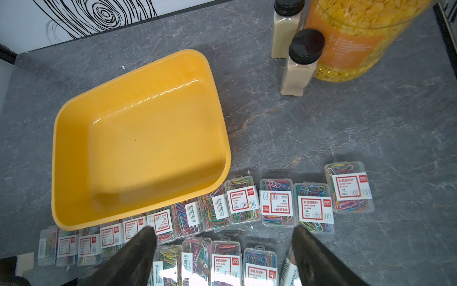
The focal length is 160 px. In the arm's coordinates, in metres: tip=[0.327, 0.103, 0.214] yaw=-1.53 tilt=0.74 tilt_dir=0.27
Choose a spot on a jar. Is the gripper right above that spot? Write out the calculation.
Jar: pixel (360, 26)
Where the gripper would land: (246, 203)
Offset right in the picture ≈ 0.148 m
Offset up in the picture ≈ 0.199 m
Picture right, in the arm's axes = (cos(yaw), sin(yaw)) = (cos(-1.53), sin(-1.53)) = (0.041, -0.999)
Picture up, in the arm's axes = (-sin(yaw), cos(yaw)) = (0.999, 0.041)
Move = offset right * picture right + offset up * picture up = 0.148 * (0.041, -0.999) + 0.199 * (0.999, 0.041) = (0.205, -0.140) m
New position = tip + move = (0.327, 0.103) + (0.205, -0.140) = (0.532, -0.037) m
Distance to move = sqrt(0.205^2 + (-0.140)^2) = 0.248 m
Lined up (within 0.02 m)? 0.248 >= 0.02, so no
